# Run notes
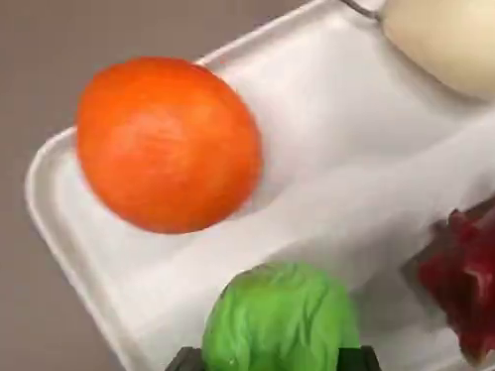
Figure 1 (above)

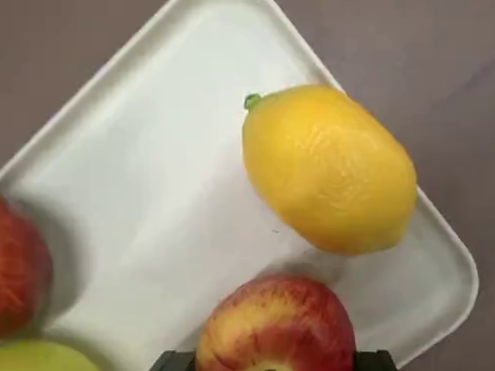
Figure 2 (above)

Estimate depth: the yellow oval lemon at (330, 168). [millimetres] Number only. 147
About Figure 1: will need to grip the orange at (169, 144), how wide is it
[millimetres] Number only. 69
